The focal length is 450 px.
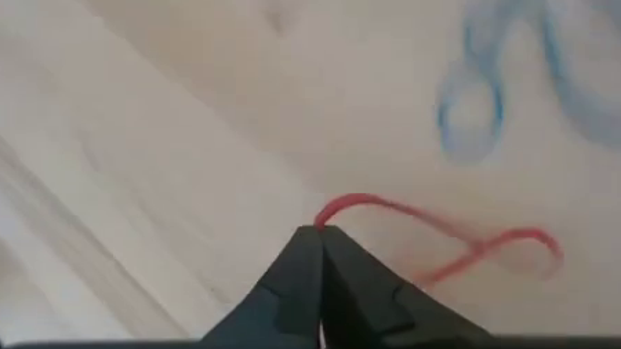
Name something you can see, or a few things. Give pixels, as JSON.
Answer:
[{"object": "blue-grey rubber band", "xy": [563, 76]}, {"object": "red rubber band", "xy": [445, 239]}]

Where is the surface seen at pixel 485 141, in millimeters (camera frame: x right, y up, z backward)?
(68, 13, -181)

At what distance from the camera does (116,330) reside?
0.226 meters

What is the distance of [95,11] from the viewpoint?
23.5 centimetres

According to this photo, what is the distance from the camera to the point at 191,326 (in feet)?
0.702

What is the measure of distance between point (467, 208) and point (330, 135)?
0.208 feet

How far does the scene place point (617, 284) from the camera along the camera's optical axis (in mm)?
168

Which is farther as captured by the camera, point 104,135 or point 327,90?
point 104,135

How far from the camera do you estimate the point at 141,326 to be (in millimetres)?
221

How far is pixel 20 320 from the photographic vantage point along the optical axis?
0.244 metres

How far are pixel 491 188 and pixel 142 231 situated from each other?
163 mm

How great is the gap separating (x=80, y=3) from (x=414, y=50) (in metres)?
0.181

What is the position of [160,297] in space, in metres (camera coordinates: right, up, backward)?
(-0.075, -0.061, -0.219)

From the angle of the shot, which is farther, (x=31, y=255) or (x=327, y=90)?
(x=31, y=255)

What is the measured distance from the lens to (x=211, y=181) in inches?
8.38

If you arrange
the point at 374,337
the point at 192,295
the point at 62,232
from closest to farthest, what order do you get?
the point at 374,337 → the point at 192,295 → the point at 62,232

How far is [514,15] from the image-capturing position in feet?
0.591

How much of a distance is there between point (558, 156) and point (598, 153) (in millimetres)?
13
